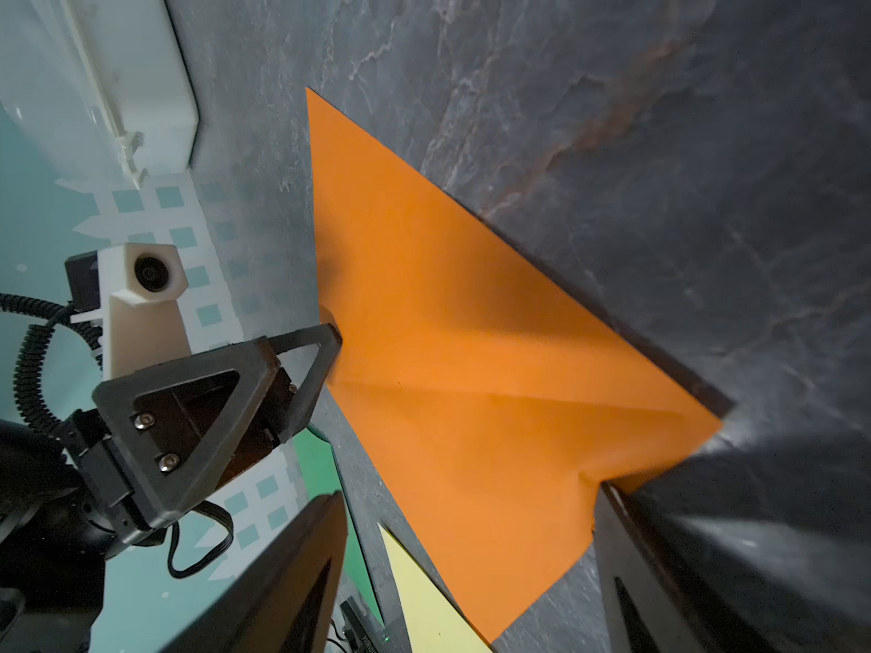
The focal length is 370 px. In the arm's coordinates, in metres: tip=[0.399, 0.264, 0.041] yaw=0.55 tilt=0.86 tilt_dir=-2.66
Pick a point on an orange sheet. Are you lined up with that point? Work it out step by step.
Orange sheet: pixel (499, 402)
Going straight down, the gripper lands at: (541, 463)
Error right in the image ~ -0.019 m
Error up in the image ~ 0.011 m
Image right, in the arm's axes = (cos(yaw), sin(yaw)) = (cos(0.55), sin(0.55)) = (0.853, 0.523)
Image up, in the arm's axes = (-sin(yaw), cos(yaw)) = (-0.523, 0.853)
Move = error right * image right + error up * image up = -0.019 * (0.853, 0.523) + 0.011 * (-0.523, 0.853) = (-0.022, -0.001) m
Target = tip + move = (0.399, 0.264) + (-0.022, -0.001) = (0.377, 0.263) m
Length of the move = sqrt((-0.022)**2 + (-0.001)**2) = 0.022 m
Lined up (within 0.02 m)? 0.022 >= 0.02, so no
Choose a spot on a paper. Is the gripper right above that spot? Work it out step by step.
Paper: pixel (437, 629)
Going straight down, the gripper lands at: (541, 463)
Error right in the image ~ -0.067 m
Error up in the image ~ -0.183 m
Image right, in the arm's axes = (cos(yaw), sin(yaw)) = (cos(0.55), sin(0.55)) = (0.853, 0.523)
Image up, in the arm's axes = (-sin(yaw), cos(yaw)) = (-0.523, 0.853)
Move = error right * image right + error up * image up = -0.067 * (0.853, 0.523) + (-0.183) * (-0.523, 0.853) = (0.039, -0.191) m
Target = tip + move = (0.399, 0.264) + (0.039, -0.191) = (0.438, 0.073) m
Length of the move = sqrt(0.039**2 + (-0.191)**2) = 0.195 m
Lined up (within 0.02 m)? 0.195 >= 0.02, so no
